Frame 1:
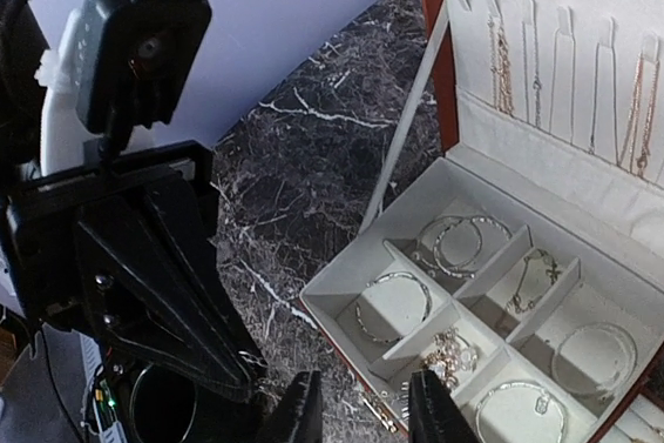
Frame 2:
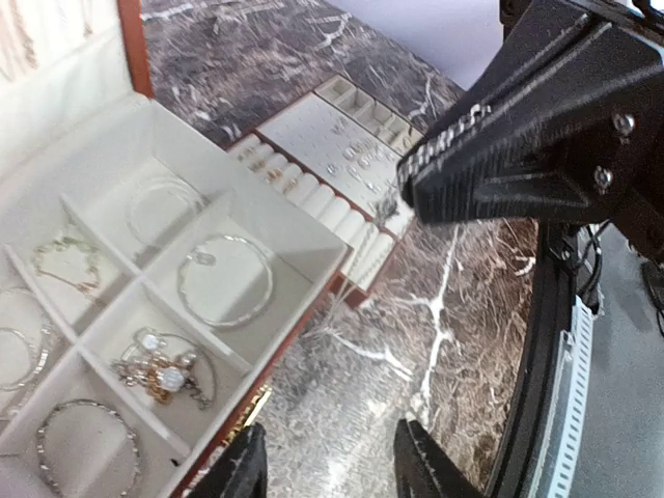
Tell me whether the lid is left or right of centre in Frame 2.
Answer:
Left
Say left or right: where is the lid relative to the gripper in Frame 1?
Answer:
Right
